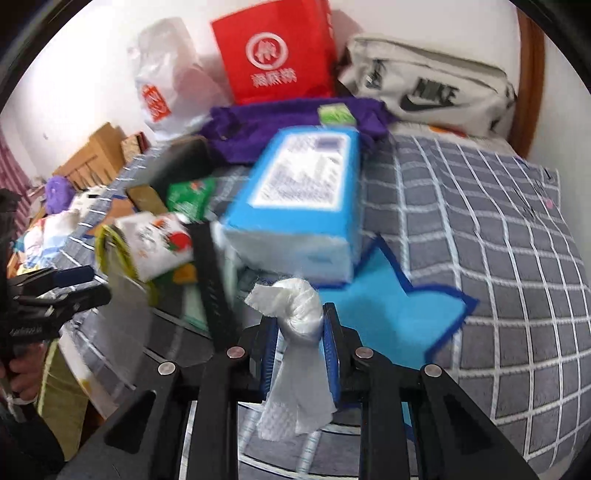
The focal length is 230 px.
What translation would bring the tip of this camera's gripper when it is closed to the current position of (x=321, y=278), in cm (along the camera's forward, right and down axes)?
(4.6, 1.6, -1.5)

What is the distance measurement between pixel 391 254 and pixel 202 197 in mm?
186

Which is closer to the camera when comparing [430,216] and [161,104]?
[430,216]

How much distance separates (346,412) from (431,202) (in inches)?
7.83

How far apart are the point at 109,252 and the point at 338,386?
21.1cm

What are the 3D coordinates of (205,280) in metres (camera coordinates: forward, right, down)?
(0.159, -0.070, 0.022)

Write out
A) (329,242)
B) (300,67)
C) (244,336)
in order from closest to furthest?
(244,336) < (329,242) < (300,67)

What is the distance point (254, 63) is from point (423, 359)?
0.538 m

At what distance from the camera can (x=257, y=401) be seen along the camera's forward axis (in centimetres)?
6.4

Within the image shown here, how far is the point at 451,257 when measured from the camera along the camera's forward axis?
15.3cm

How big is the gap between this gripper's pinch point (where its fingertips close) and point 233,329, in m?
0.055

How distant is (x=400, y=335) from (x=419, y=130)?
358 mm

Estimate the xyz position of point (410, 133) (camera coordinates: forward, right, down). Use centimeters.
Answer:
(31.1, 18.4, -19.6)

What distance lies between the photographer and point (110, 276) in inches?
5.99

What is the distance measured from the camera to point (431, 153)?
262 millimetres

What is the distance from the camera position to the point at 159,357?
0.501 feet

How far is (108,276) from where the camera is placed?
15.3cm

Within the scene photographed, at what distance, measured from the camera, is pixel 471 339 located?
117 millimetres

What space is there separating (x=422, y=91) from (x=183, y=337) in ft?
1.604

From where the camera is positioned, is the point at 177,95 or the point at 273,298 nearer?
the point at 273,298

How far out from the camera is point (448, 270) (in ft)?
0.480

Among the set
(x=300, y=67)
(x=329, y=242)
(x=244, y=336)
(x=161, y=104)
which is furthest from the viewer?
(x=161, y=104)

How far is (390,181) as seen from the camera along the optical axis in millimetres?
237

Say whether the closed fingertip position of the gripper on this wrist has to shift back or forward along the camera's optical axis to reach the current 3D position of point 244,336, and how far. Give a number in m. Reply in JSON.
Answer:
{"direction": "back", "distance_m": 0.040}

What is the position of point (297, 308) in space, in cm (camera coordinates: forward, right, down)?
(10.8, -0.1, 2.8)

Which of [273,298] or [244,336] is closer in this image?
[244,336]

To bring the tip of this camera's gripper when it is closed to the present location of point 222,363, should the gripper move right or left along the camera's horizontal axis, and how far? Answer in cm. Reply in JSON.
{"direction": "left", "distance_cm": 2.8}
